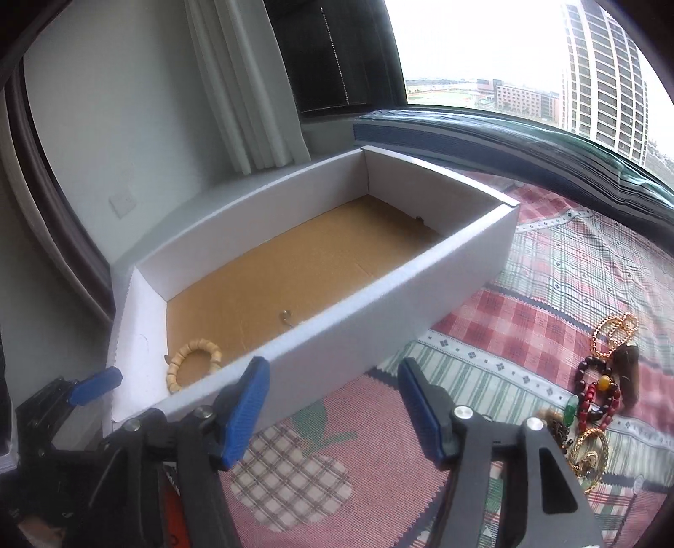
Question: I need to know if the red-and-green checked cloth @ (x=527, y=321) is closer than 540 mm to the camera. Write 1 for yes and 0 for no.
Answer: 1

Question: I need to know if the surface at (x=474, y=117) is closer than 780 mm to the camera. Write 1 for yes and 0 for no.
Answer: 1

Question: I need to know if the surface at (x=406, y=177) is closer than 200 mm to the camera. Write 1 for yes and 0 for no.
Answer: 0

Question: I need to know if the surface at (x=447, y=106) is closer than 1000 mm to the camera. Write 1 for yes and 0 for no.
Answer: 1

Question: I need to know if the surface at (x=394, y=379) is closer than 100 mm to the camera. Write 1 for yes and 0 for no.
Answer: 0

